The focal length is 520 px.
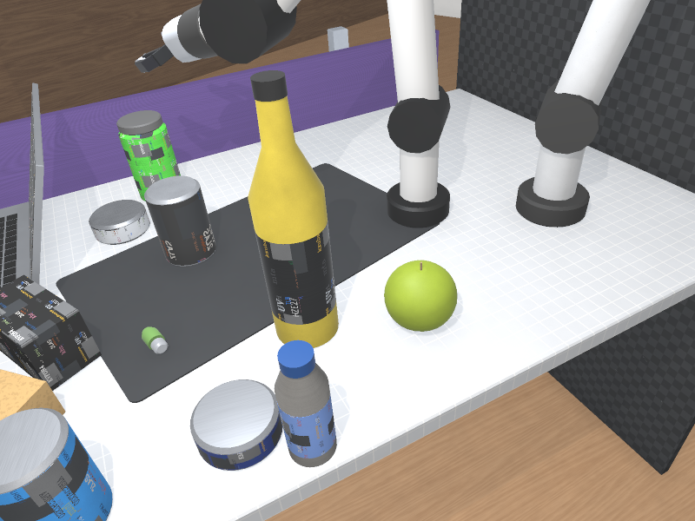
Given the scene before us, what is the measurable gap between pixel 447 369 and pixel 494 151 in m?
0.540

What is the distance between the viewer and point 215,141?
1146 millimetres

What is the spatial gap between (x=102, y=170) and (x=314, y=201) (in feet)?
2.474

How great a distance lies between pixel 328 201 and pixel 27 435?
0.558 metres

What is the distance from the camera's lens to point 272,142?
46.5 centimetres

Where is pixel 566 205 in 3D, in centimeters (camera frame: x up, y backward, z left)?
(7.9, -74.0, -31.4)

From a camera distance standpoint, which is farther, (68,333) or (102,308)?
(102,308)

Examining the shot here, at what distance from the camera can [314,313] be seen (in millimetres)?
568

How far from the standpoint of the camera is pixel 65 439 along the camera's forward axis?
1.306 ft

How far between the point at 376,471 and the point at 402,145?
0.735 metres

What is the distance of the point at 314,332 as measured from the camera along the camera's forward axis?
1.915 feet

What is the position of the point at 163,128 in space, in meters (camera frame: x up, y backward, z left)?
(0.215, -0.840, 0.298)

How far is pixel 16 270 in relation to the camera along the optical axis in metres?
0.743

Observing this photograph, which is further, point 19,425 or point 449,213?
point 449,213

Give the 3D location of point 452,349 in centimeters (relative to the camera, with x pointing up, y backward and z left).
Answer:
(-10.1, -58.5, -11.8)

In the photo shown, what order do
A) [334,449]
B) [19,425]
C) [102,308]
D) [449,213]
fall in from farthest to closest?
[449,213], [102,308], [334,449], [19,425]

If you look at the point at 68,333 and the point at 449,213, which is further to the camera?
the point at 449,213

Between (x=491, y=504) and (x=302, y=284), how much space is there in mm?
764

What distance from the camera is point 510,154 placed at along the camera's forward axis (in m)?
0.951

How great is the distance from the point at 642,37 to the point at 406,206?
0.455 m

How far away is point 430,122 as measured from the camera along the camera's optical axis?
0.676 m

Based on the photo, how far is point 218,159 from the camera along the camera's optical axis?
1.016 metres

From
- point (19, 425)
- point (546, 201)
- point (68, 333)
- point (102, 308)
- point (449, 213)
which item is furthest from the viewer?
point (449, 213)
